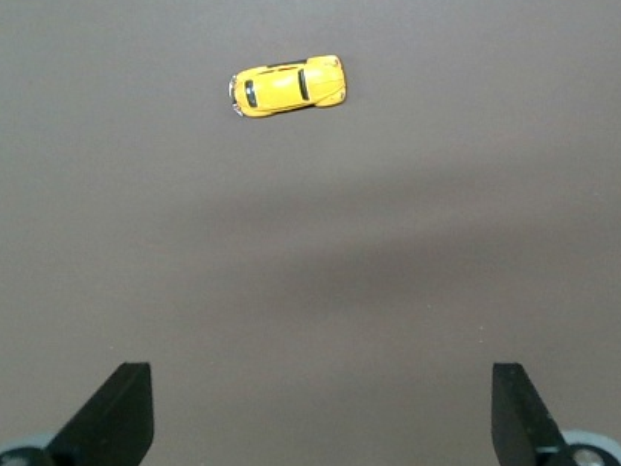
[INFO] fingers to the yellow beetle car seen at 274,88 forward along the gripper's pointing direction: 39 centimetres.
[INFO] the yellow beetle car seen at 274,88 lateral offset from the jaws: Left: 7 centimetres.
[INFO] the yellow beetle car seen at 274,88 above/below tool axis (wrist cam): Up: 9 centimetres.
